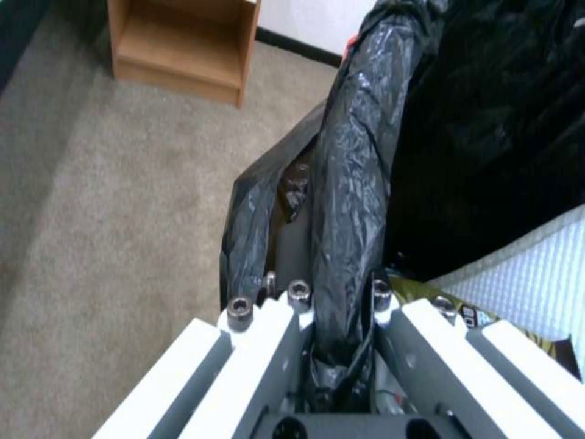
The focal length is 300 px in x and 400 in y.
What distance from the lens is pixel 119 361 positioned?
0.555 meters

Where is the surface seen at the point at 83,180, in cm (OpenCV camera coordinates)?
(-48.7, -6.1, 69.3)

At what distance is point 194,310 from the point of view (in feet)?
2.121

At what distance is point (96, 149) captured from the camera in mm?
747

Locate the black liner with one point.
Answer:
(351, 200)

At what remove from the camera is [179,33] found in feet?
3.253

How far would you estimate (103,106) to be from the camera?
81.7 centimetres

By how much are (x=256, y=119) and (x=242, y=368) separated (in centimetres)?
101.4

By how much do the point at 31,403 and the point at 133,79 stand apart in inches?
27.14

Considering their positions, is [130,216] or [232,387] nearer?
[232,387]

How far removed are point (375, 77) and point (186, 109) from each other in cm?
92.2

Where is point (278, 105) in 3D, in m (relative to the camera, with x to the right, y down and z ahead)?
(-0.048, -0.313, 1.125)

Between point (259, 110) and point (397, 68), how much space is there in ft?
3.262

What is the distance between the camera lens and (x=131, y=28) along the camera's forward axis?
0.912 meters

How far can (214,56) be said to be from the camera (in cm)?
100.6

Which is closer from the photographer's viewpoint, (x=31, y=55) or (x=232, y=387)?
(x=232, y=387)

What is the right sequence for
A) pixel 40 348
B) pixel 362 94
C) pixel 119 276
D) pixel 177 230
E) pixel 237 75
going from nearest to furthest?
pixel 362 94 → pixel 40 348 → pixel 119 276 → pixel 177 230 → pixel 237 75

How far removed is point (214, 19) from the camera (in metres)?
1.103
